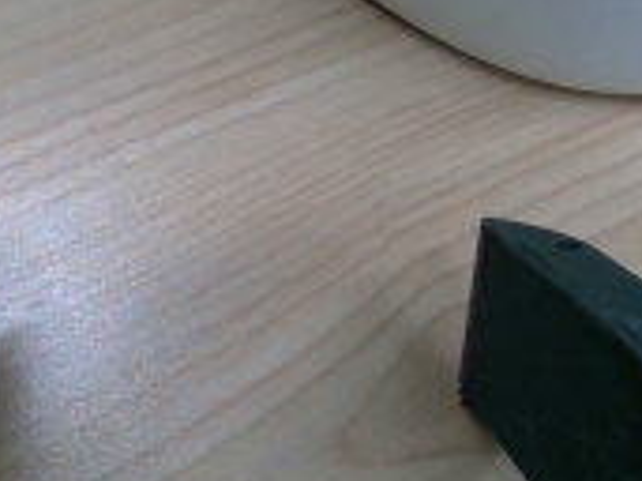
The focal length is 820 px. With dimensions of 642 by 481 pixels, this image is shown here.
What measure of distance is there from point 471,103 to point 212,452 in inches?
2.79

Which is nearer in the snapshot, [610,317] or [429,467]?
[610,317]

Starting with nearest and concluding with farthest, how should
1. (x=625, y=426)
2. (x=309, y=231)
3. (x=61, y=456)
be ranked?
(x=625, y=426) → (x=61, y=456) → (x=309, y=231)

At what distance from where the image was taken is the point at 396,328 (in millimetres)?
115

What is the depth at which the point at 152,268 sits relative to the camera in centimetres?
11.2

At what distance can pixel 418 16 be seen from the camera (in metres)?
0.137

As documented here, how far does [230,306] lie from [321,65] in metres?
0.046

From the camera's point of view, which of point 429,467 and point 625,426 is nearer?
point 625,426

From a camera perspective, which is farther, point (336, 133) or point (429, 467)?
point (336, 133)

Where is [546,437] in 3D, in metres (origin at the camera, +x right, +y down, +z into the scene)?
(0.021, 0.019, 0.085)

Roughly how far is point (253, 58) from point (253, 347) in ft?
0.167

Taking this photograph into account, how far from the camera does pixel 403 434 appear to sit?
107 millimetres

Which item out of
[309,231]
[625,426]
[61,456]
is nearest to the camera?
[625,426]

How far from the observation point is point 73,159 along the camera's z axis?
11.8 cm

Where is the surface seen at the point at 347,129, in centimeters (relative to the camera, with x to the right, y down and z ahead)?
(0.4, -1.7, 13.0)

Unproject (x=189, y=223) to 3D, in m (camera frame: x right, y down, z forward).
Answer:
(-0.019, -0.002, 0.116)

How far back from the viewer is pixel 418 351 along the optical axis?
4.48 inches

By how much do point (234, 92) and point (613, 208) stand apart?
0.194ft

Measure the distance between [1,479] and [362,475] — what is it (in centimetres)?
4.4

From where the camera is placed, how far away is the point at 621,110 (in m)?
0.143

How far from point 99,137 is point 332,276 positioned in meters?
0.041

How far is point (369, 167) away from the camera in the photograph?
127 mm

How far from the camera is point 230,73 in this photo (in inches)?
5.19
